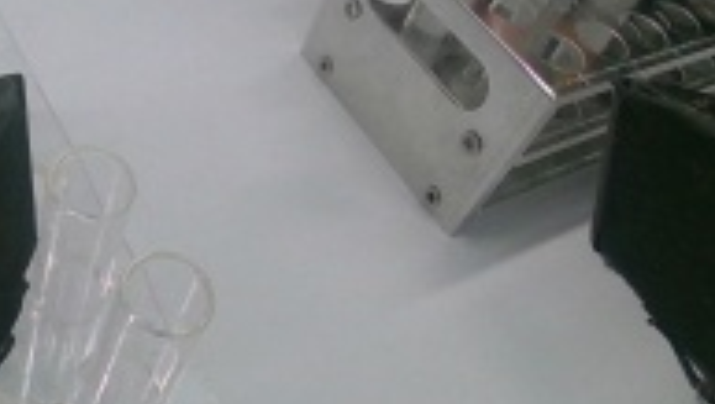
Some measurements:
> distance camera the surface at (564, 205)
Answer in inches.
Somewhere near 13.3 in.
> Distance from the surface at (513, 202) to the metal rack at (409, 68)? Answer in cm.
My estimate is 7.2 cm.
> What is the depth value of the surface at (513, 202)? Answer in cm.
I'd estimate 32.7 cm.
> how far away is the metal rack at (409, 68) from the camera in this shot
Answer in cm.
Close to 29.2 cm.
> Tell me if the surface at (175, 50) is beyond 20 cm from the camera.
yes
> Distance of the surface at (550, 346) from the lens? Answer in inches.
Its depth is about 11.3 in.
